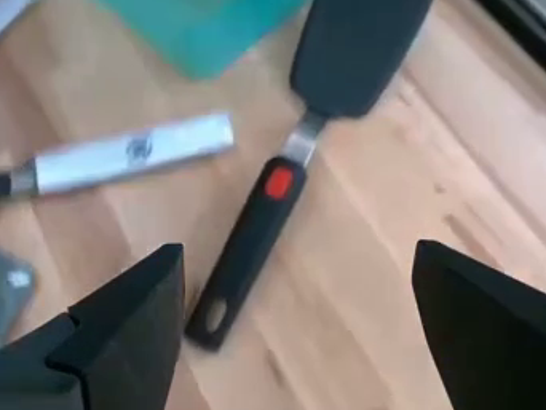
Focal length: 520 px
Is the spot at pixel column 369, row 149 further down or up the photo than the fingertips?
up

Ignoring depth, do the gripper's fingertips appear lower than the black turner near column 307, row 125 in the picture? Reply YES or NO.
YES

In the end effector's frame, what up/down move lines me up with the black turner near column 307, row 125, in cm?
3.8 down

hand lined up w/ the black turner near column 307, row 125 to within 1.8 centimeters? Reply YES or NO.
NO

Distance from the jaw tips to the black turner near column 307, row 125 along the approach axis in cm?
24.2

